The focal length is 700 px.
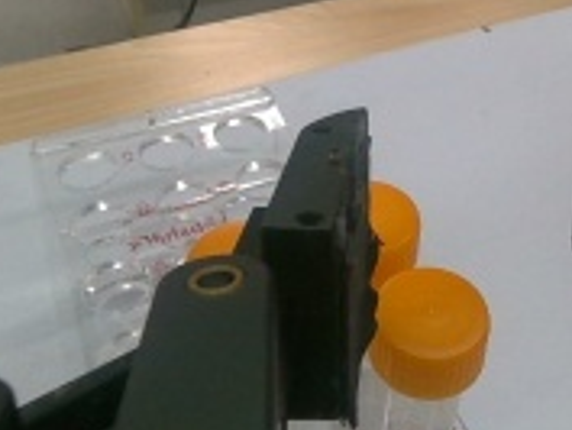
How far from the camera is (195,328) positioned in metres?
0.07

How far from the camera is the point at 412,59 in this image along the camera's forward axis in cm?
38.4

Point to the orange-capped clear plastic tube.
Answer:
(424,389)

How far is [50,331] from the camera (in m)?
0.27

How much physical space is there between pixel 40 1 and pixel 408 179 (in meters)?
1.75

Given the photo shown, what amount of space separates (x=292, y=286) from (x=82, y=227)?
0.15 m

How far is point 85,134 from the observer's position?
0.788 ft

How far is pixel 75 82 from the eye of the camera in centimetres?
41.8

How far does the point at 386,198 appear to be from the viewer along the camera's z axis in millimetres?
139

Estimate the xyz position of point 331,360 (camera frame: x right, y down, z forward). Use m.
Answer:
(0.006, 0.017, 0.084)

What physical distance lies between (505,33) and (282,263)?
361mm

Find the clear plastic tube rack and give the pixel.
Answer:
(140, 195)

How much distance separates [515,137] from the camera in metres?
0.33

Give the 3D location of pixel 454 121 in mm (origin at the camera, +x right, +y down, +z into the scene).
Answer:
(85, -47, 344)

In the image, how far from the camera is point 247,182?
0.725ft

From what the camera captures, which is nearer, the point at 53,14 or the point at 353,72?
the point at 353,72

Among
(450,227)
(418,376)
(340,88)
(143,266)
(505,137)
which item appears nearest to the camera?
(418,376)

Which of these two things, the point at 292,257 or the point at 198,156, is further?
the point at 198,156

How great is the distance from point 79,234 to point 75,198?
1.3cm
